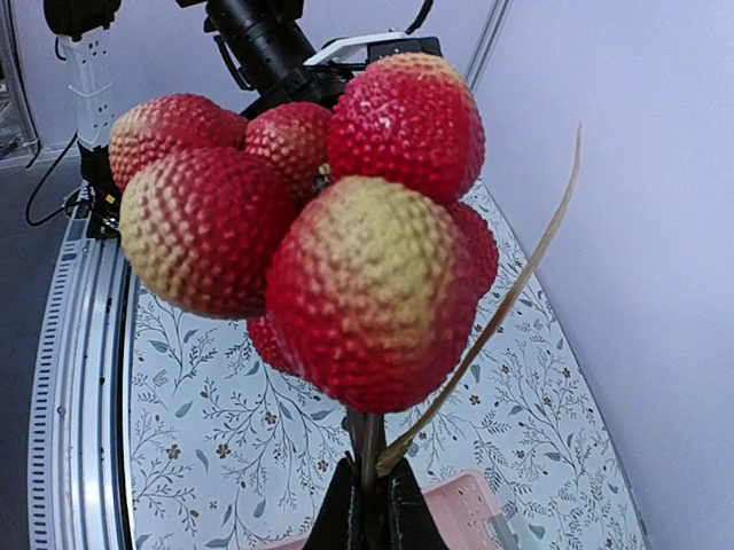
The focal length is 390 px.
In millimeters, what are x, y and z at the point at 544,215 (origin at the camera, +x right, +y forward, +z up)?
(340, 703, 109)

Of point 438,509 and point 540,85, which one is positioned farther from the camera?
point 540,85

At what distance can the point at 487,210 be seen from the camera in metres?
0.818

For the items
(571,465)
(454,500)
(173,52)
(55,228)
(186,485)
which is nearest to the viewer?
(186,485)

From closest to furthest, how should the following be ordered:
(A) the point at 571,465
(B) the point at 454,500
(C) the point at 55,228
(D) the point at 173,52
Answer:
(B) the point at 454,500 < (A) the point at 571,465 < (C) the point at 55,228 < (D) the point at 173,52

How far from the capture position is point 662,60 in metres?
0.399

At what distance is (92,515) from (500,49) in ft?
3.563

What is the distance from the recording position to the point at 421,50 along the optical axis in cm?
23.4

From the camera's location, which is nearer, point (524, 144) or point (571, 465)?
point (571, 465)

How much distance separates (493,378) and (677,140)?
452 mm

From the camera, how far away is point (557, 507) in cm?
44.7

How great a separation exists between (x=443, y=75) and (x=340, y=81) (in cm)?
21.2

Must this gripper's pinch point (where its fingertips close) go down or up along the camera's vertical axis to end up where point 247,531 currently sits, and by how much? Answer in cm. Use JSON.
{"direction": "down", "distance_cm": 24.4}

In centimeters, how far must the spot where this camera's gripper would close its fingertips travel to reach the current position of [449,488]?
38.5

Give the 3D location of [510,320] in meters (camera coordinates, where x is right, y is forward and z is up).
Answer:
(0.245, 0.641, -0.083)

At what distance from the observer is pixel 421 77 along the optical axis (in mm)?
72

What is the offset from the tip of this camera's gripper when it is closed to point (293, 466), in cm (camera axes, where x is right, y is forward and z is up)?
(-9.3, 33.3, -18.3)

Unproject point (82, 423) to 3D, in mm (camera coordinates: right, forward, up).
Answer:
(-367, 381, -194)

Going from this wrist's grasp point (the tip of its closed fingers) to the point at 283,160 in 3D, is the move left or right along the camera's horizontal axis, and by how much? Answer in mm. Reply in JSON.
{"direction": "left", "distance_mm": 21}

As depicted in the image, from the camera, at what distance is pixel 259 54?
25.1cm

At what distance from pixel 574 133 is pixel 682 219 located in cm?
26.1

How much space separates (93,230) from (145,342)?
0.241 metres

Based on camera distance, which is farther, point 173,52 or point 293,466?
point 173,52

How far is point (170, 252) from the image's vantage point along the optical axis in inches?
2.38

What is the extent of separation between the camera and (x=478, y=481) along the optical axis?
381 mm

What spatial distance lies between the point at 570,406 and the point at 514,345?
0.143 metres

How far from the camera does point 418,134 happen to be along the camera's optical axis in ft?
0.226
